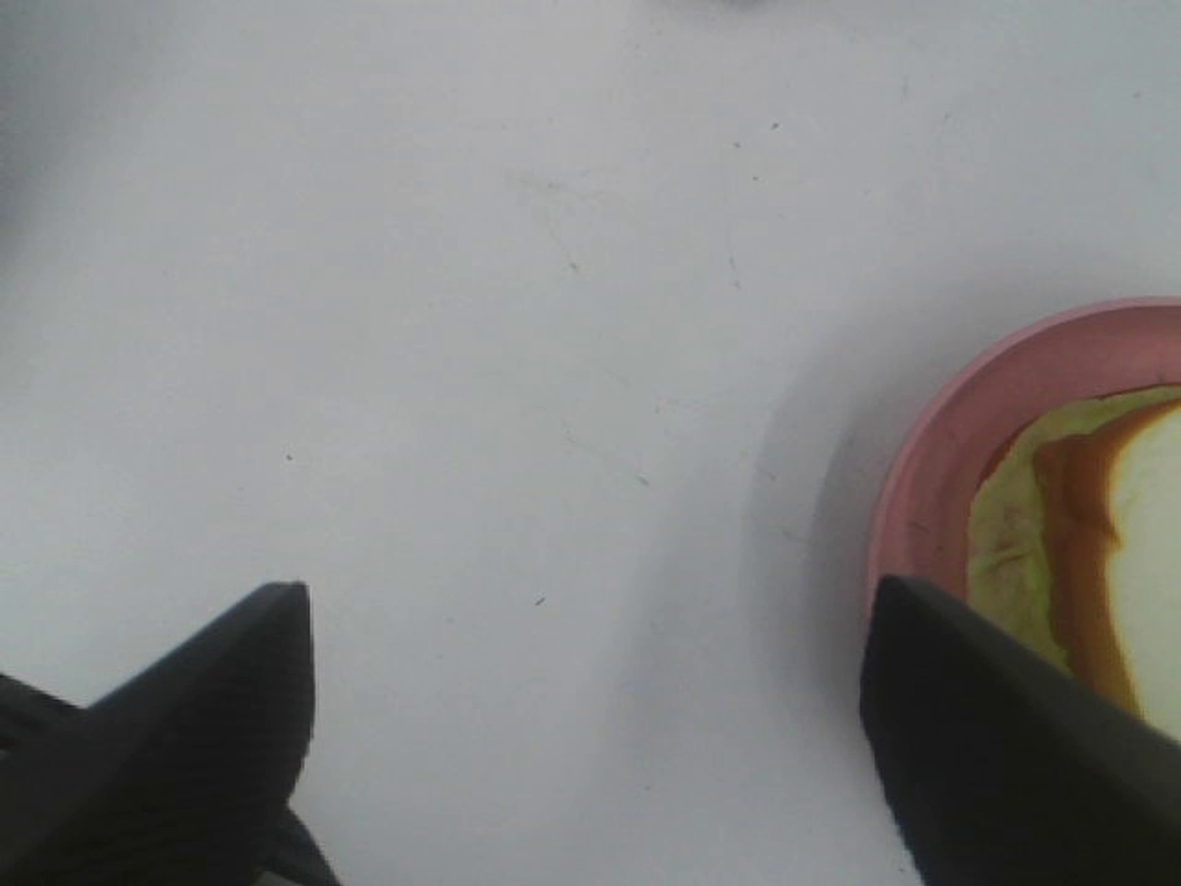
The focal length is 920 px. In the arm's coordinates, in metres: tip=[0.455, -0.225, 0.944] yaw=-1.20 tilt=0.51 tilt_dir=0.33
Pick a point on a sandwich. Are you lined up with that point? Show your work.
Sandwich: at (1108, 536)
Spot straight below the gripper: (562, 578)
Gap right in the image ~ 0.158 m
Gap up in the image ~ 0.015 m
Image right, in the arm's axes = (cos(yaw), sin(yaw)) = (cos(-1.20), sin(-1.20)) = (0.362, -0.932)
Image up, in the arm's axes = (-sin(yaw), cos(yaw)) = (0.932, 0.362)
Move = gap right * image right + gap up * image up = 0.158 * (0.362, -0.932) + 0.015 * (0.932, 0.362) = (0.071, -0.142) m
Target = tip + move = (0.455, -0.225) + (0.071, -0.142) = (0.526, -0.367) m
Length of the move = sqrt(0.071**2 + (-0.142)**2) = 0.159 m
Lined up (within 0.02 m)? 0.159 >= 0.02, so no
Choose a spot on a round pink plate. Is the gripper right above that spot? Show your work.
Round pink plate: at (932, 445)
Spot straight below the gripper: (562, 578)
Gap right in the image ~ 0.124 m
Gap up in the image ~ 0.045 m
Image right, in the arm's axes = (cos(yaw), sin(yaw)) = (cos(-1.20), sin(-1.20)) = (0.362, -0.932)
Image up, in the arm's axes = (-sin(yaw), cos(yaw)) = (0.932, 0.362)
Move = gap right * image right + gap up * image up = 0.124 * (0.362, -0.932) + 0.045 * (0.932, 0.362) = (0.087, -0.099) m
Target = tip + move = (0.455, -0.225) + (0.087, -0.099) = (0.542, -0.324) m
Length of the move = sqrt(0.087**2 + (-0.099)**2) = 0.132 m
Lined up (within 0.02 m)? 0.132 >= 0.02, so no
